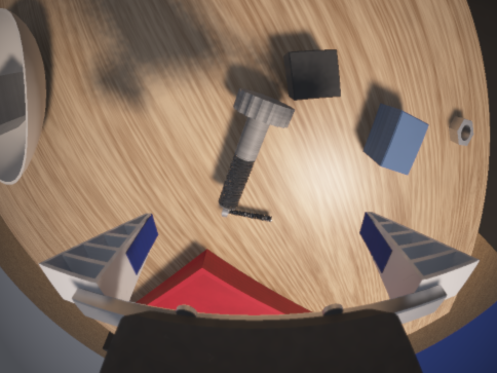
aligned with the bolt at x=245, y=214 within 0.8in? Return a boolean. false
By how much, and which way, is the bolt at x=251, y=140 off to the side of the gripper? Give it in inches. 0.2 to the left
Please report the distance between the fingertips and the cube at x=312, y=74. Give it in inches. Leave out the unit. 3.6
